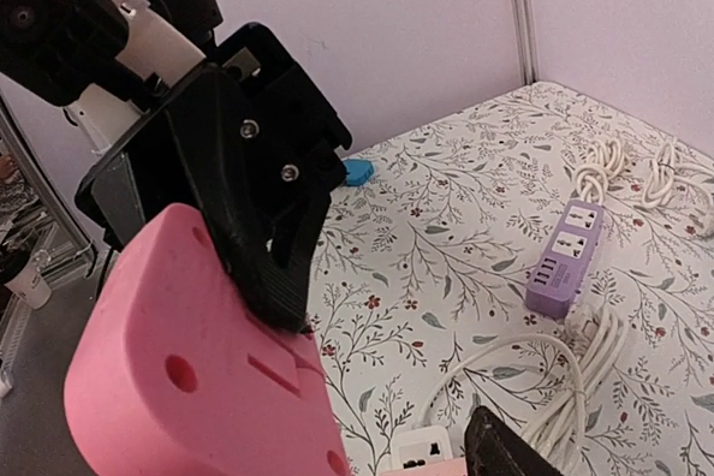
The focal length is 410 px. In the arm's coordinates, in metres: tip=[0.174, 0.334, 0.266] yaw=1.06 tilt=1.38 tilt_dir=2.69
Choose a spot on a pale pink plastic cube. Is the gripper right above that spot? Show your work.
Pale pink plastic cube: pixel (200, 410)
Where the gripper would land: (336, 432)
Gap right in the picture ≈ -0.003 m
Gap up in the picture ≈ -0.020 m (measured in the arm's xy plane; from this camera angle, the point appears above the landing spot)
Picture right, in the arm's axes = (cos(yaw), sin(yaw)) = (cos(1.06), sin(1.06)) = (0.489, 0.872)
Picture up, in the arm's axes = (-sin(yaw), cos(yaw)) = (-0.872, 0.489)
Move = gap right * picture right + gap up * picture up = -0.003 * (0.489, 0.872) + (-0.020) * (-0.872, 0.489) = (0.016, -0.012) m
Target = tip + move = (0.174, 0.334) + (0.016, -0.012) = (0.190, 0.322) m
Length of the move = sqrt(0.016^2 + (-0.012)^2) = 0.02000 m
Lined up (within 0.02 m)? 0.02000 >= 0.02, so no
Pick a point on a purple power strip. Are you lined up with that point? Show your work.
Purple power strip: pixel (560, 271)
Where the gripper would land: (336, 432)
Gap right in the picture ≈ 0.176 m
Gap up in the picture ≈ 0.227 m
Picture right, in the arm's axes = (cos(yaw), sin(yaw)) = (cos(1.06), sin(1.06)) = (0.489, 0.872)
Picture up, in the arm's axes = (-sin(yaw), cos(yaw)) = (-0.872, 0.489)
Move = gap right * picture right + gap up * picture up = 0.176 * (0.489, 0.872) + 0.227 * (-0.872, 0.489) = (-0.112, 0.264) m
Target = tip + move = (0.174, 0.334) + (-0.112, 0.264) = (0.062, 0.598) m
Length of the move = sqrt((-0.112)^2 + 0.264^2) = 0.287 m
Lined up (within 0.02 m)? 0.287 >= 0.02, so no
